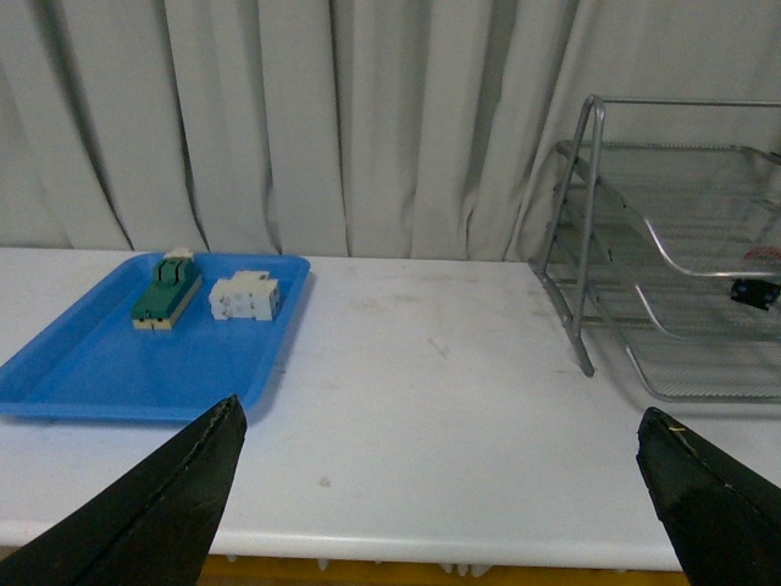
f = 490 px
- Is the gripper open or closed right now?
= The gripper is open, with its two fingers wide apart.
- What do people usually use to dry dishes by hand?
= A tea towel
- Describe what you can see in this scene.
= A white table stands in front of a pale curtain, with a shallow blue tray on the left holding a green and cream item and a white blocky item. On the right is a metal wire rack with tiered shelves, with something dark and reddish partly visible on it. Two dark gripper fingers reach in from the bottom corners.
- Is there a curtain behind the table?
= Yes, a pale grey curtain hangs behind the table.
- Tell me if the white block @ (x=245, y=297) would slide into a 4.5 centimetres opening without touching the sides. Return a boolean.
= False
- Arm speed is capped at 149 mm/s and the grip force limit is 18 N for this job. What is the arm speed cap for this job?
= 149 mm/s
